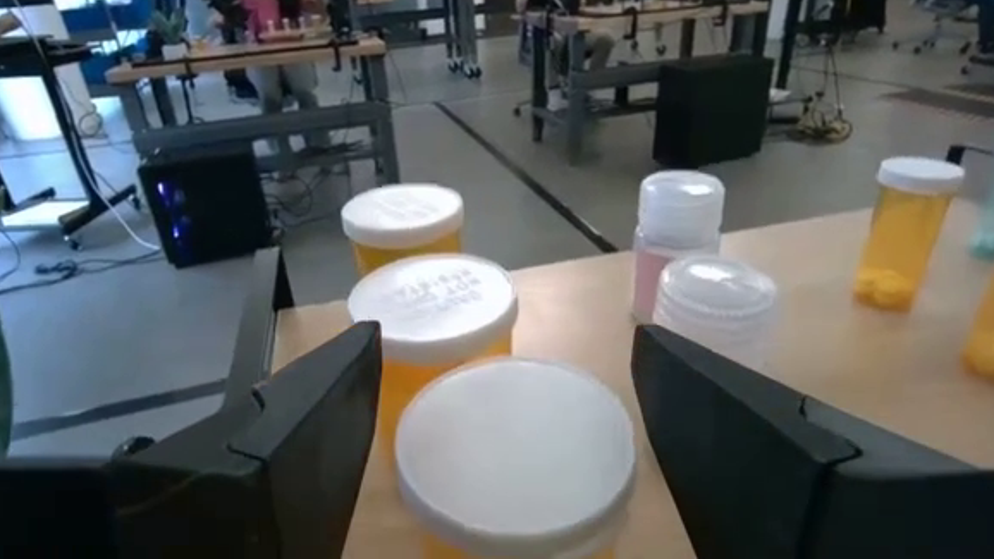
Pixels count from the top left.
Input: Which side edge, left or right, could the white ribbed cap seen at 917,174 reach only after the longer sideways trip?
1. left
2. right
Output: 1
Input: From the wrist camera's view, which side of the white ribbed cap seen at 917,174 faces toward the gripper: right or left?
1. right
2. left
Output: 2
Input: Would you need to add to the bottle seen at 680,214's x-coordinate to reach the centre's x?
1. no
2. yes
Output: 1
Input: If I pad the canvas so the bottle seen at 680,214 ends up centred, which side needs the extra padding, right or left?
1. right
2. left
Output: 1
